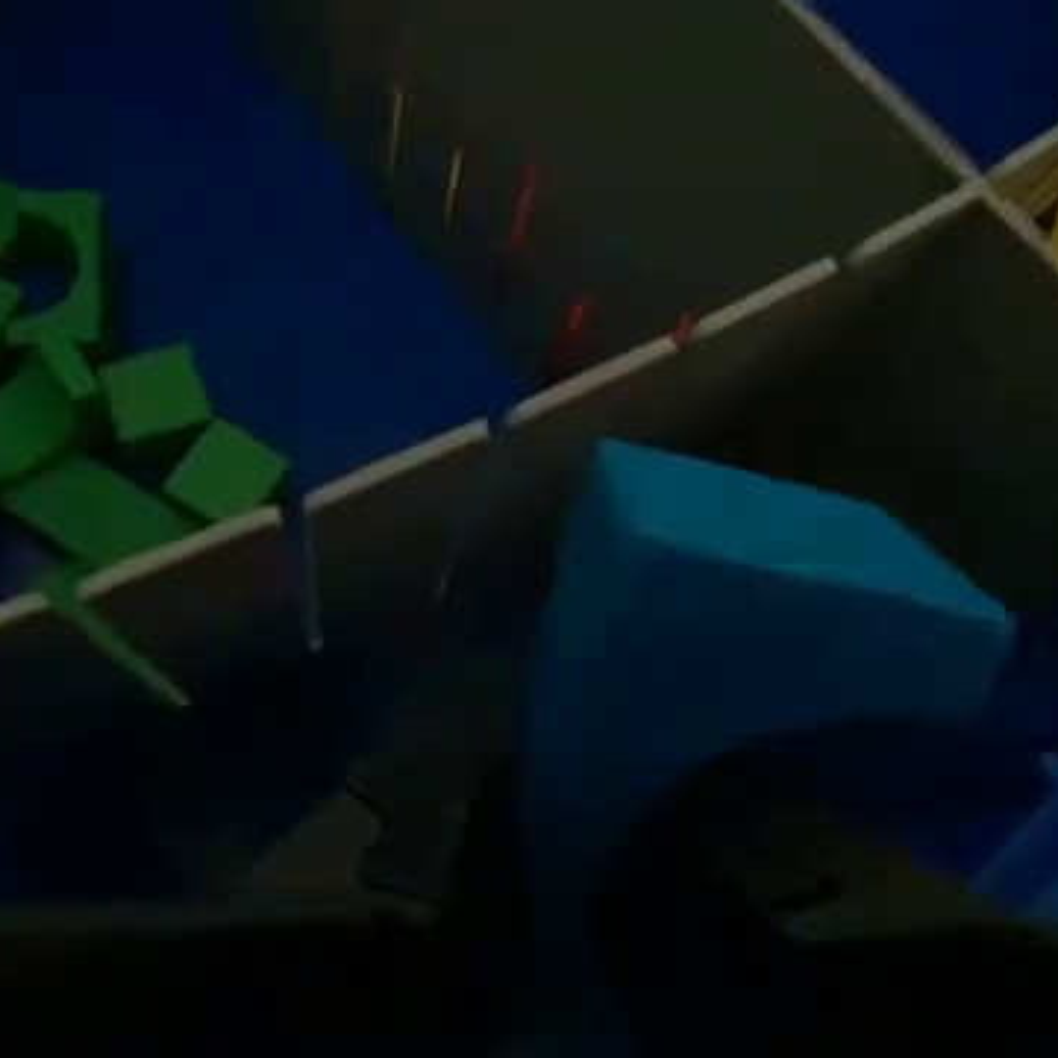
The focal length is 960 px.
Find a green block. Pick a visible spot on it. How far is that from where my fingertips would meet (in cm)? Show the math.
Where the fingertips would meet: at (540, 694), depth: about 10.9 cm
Green block: at (227, 474), depth: about 30.0 cm
Forward = object depth - fingertip depth = 30.0 - 10.9 = 19.1 cm
Right of the fingertips: about -8.0 cm
Down from the fingertips: about -3.7 cm
Distance = sqrt(forward^2 + right^2 + down^2) = sqrt(19.1^2 + (-8.0)^2 + (-3.7)^2) = 21.0 cm
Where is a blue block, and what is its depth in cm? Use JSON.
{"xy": [756, 615], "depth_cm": 7.0}
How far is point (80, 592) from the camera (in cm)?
12.6
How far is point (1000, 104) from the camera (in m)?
0.418
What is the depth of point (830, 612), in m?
0.069
